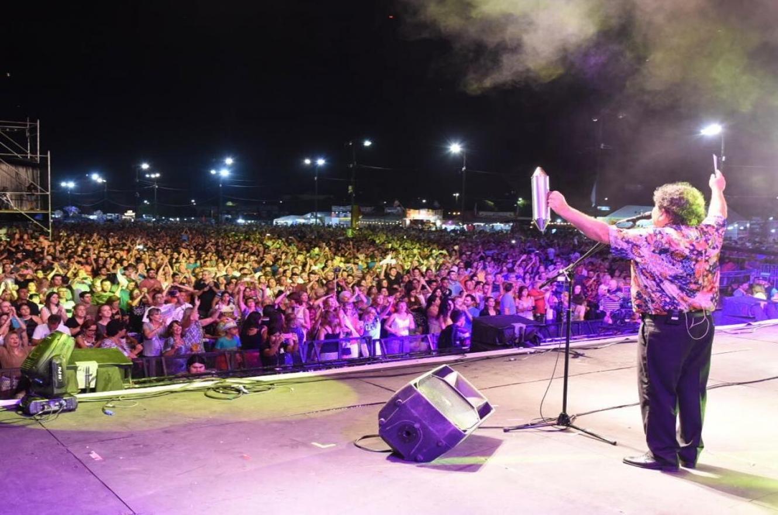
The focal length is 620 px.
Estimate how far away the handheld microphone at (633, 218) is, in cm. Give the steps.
Edge pixels: (615, 224), (651, 213)
Physical size parallel to the image plane ≈ 24.0 cm
Size in pixels = √((651 − 615)² + (224 − 213)²) = 38 px
Depth = focal length × physical size / size in pixels = 620 × 24.0 / 38 = 391.6 cm
